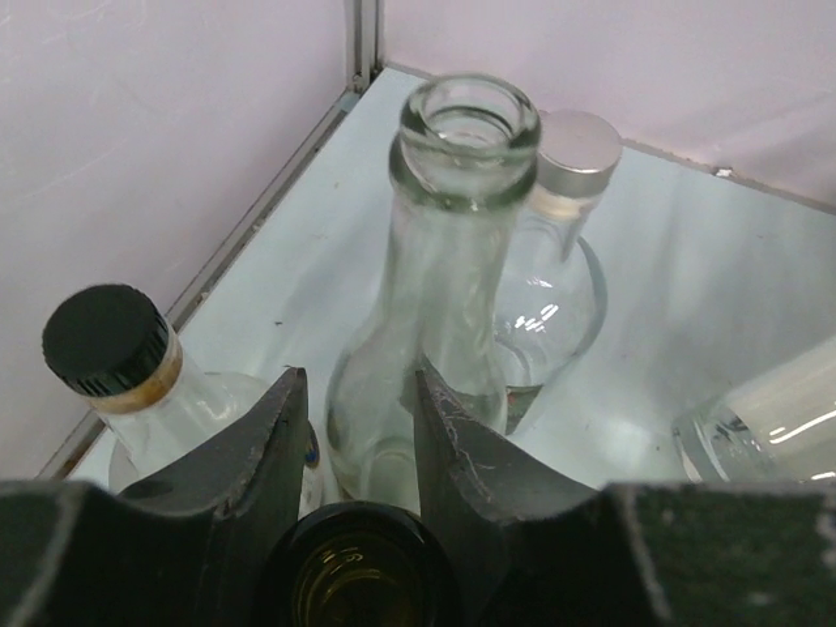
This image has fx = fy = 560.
[request] What gripper opening do I need for the black cap?
[reply] 28 mm.
